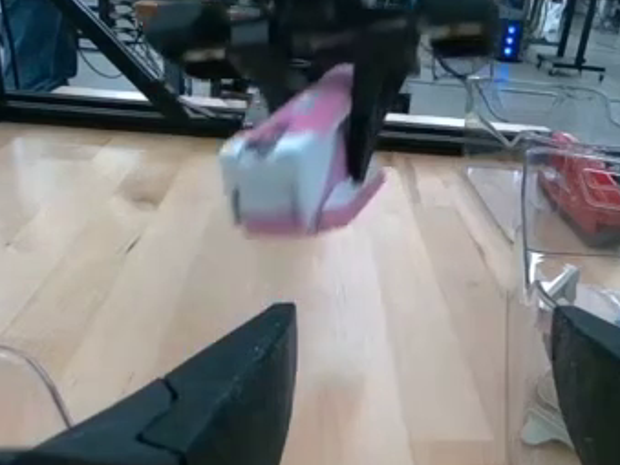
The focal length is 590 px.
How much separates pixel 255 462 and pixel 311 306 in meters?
0.334

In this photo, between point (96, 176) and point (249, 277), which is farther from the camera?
point (96, 176)

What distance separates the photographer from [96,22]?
2.232 ft

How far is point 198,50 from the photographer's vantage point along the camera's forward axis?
0.339 metres

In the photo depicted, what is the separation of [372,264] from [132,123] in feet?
1.299

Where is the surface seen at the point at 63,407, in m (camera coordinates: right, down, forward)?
(-0.120, 0.086, 0.305)

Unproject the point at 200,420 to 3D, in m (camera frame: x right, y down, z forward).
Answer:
(-0.012, 0.020, 0.065)

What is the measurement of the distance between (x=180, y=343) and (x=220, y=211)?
0.194m

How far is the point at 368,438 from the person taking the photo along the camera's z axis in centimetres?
30.6

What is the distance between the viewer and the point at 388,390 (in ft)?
1.112

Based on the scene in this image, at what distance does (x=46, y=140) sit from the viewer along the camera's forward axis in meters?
0.682

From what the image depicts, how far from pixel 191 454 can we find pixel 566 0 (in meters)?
4.813

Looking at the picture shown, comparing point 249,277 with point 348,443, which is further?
point 249,277

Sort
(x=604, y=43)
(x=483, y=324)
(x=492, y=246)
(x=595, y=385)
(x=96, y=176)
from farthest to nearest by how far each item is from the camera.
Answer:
(x=604, y=43), (x=96, y=176), (x=492, y=246), (x=483, y=324), (x=595, y=385)

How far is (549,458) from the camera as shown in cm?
29.7

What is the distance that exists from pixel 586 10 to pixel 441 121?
4102 mm

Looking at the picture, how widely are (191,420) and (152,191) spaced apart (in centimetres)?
53.3

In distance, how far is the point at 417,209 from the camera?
58.0 cm

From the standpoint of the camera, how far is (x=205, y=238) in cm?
49.6

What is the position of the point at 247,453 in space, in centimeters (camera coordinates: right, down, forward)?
(-0.8, 2.8, 7.7)

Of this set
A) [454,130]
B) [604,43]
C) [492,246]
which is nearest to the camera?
[492,246]

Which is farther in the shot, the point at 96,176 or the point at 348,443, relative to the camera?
the point at 96,176

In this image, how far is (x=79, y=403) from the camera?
32.2 cm
